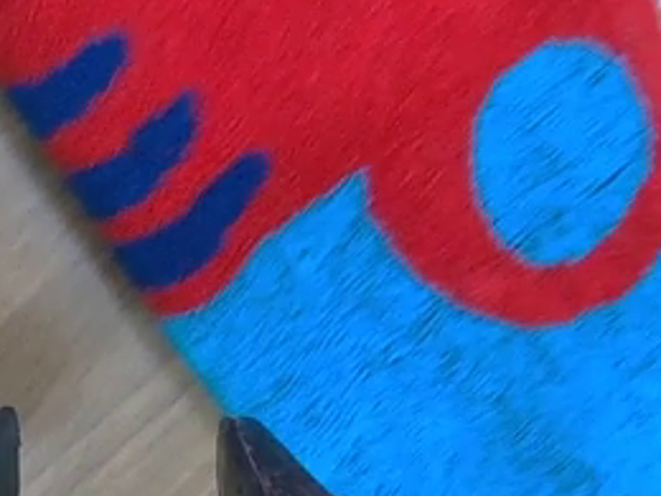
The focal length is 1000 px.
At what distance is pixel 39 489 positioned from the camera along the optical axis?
17.2 cm

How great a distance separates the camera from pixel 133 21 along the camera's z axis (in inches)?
6.45

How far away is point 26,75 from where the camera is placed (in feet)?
0.512

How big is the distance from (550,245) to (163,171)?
89 millimetres

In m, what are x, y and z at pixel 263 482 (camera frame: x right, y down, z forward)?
(-0.008, 0.026, 0.110)

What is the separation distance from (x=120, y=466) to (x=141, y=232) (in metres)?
0.044

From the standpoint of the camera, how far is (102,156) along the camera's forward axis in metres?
0.165

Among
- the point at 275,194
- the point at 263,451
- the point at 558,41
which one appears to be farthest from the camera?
the point at 558,41

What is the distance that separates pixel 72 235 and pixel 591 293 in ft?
0.386

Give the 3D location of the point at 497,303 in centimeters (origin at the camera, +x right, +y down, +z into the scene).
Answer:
(3.4, 1.2, 21.5)

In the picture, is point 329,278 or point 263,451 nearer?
point 263,451

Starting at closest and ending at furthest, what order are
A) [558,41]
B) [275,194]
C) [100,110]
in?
[100,110] → [275,194] → [558,41]

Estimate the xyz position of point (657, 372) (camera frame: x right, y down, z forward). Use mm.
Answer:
(74, 29, 243)

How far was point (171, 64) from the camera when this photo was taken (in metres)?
0.169

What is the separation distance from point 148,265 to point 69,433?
3.4 centimetres

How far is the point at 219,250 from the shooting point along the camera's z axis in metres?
0.180

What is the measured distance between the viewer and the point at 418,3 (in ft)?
0.631

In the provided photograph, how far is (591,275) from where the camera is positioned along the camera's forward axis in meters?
0.227

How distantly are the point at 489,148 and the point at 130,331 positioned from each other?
0.081 meters

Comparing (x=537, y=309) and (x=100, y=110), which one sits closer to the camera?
(x=100, y=110)

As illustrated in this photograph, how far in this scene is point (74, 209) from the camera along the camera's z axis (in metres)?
0.166

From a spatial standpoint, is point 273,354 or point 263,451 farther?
point 273,354

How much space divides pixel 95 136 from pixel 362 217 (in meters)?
0.056
